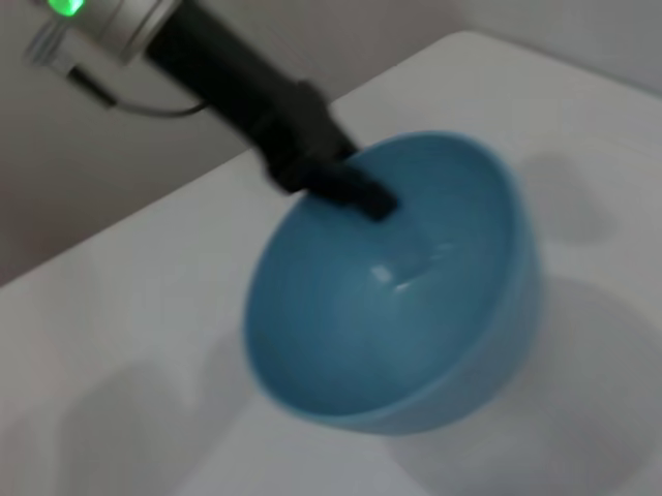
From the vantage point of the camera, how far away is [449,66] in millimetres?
614

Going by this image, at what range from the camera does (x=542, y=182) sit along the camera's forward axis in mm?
458

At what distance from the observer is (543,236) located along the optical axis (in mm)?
421

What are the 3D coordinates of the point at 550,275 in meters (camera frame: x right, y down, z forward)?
(0.134, 0.016, 0.396)

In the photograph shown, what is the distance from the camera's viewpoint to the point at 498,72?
579 millimetres

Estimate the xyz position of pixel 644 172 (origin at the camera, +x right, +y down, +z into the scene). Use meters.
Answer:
(0.212, -0.054, 0.437)

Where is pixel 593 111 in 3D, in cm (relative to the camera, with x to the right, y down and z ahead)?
(20.1, -11.0, 49.9)

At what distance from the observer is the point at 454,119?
0.548m

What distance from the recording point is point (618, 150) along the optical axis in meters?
0.460

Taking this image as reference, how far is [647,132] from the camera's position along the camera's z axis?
0.463 m

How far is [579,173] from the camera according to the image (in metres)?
0.454

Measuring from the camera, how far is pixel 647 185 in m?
0.428
